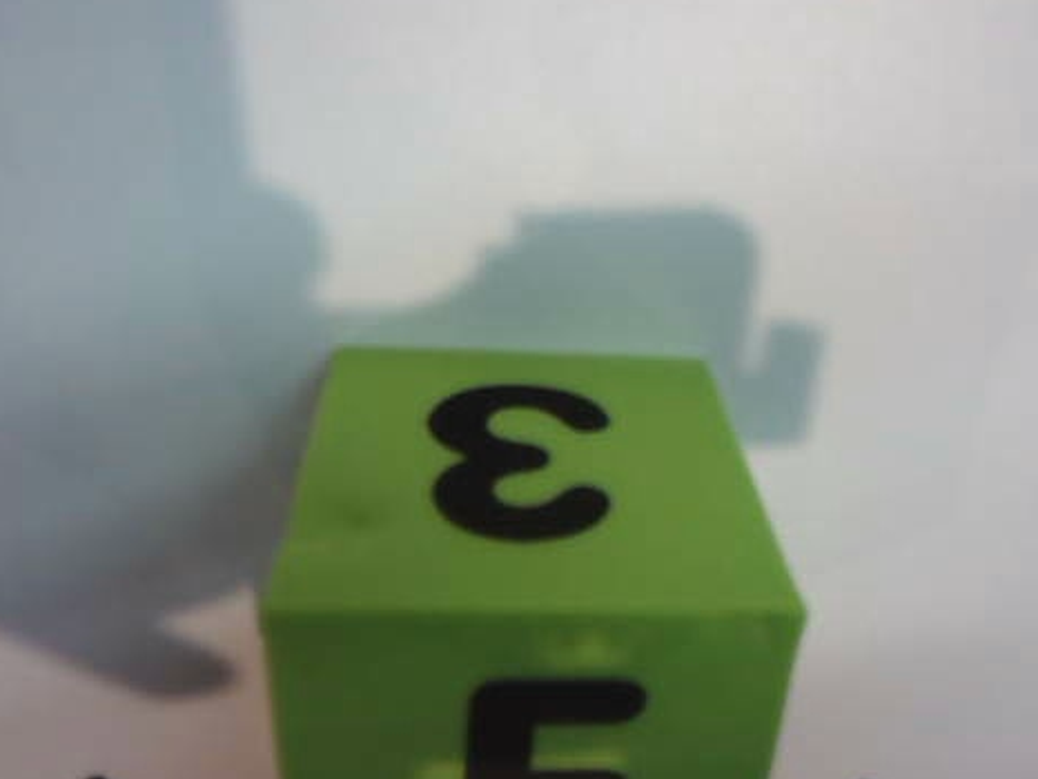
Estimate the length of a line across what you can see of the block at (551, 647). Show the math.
Actual size ≈ 4.8 cm
Edges: (266, 647), (794, 647)
Size in the image = 794 - 266 = 528 px
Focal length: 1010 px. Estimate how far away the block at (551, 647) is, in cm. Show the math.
Distance = focal length * actual size / size in the image = 1010 * 4.8 / 528 = 9.2 cm
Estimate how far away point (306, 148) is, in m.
0.120
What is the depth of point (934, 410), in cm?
14.6
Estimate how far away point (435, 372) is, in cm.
12.9
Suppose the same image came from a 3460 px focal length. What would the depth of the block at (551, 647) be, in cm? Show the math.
Distance = focal length * actual size / size in the image = 3460 * 4.8 / 528 = 31.5 cm
